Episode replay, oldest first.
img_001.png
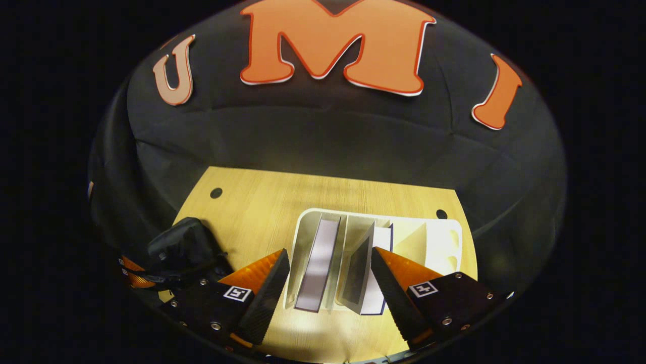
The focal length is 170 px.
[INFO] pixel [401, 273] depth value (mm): 94
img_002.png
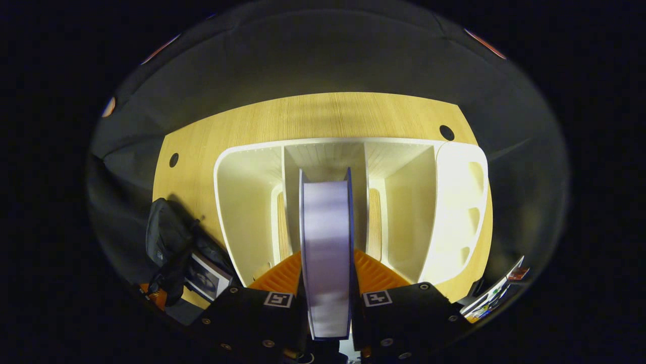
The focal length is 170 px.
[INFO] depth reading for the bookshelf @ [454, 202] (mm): 148
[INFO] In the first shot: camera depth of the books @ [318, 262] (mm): 191
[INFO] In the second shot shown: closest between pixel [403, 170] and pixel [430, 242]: pixel [430, 242]
